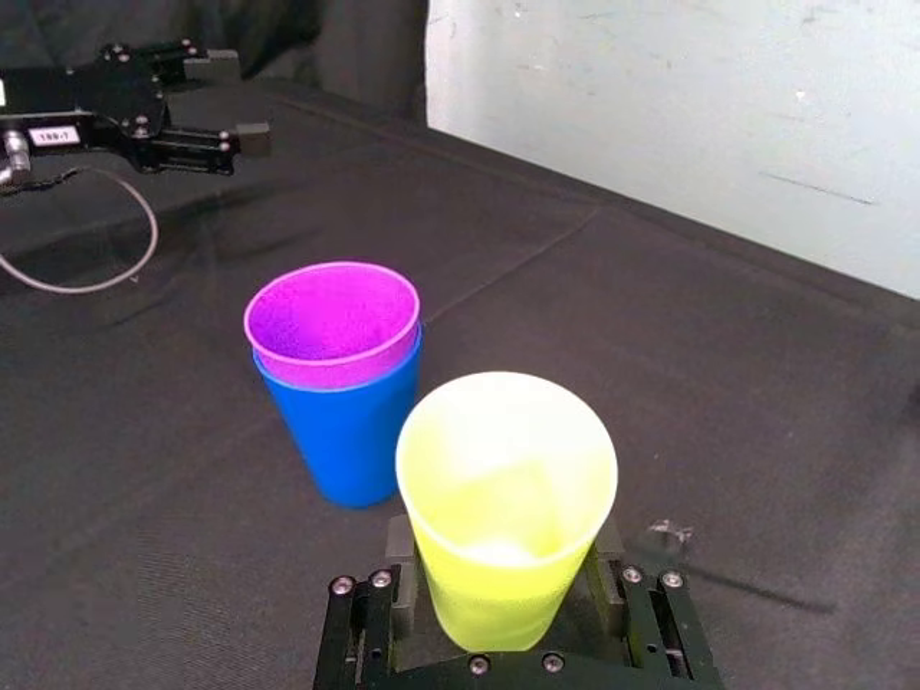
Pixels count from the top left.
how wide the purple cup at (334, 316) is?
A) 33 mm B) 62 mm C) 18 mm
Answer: B) 62 mm
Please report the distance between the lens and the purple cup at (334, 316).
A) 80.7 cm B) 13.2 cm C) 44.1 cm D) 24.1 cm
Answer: D) 24.1 cm
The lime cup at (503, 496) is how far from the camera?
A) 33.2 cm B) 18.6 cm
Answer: B) 18.6 cm
